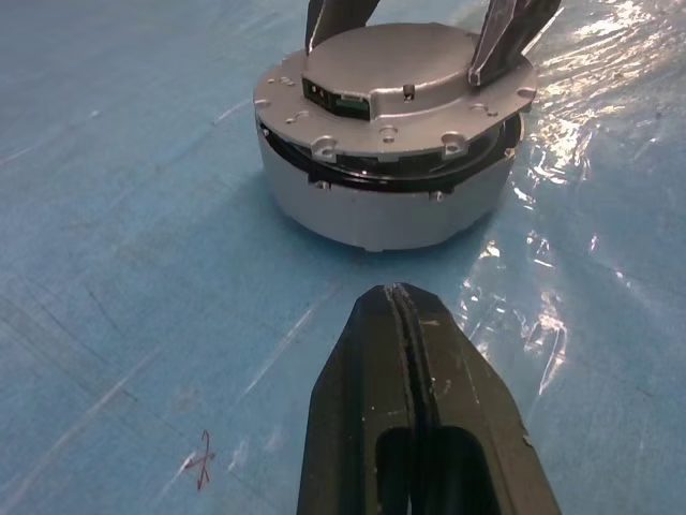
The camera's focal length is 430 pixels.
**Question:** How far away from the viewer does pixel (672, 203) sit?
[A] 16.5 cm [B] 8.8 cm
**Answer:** A

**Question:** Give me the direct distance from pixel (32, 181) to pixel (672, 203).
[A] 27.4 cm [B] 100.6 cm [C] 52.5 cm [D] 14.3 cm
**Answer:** A

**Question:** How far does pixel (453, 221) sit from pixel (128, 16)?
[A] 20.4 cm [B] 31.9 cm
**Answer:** B

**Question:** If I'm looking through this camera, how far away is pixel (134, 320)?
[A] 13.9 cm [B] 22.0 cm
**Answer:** A

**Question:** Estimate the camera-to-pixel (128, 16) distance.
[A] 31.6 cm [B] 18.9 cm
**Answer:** A

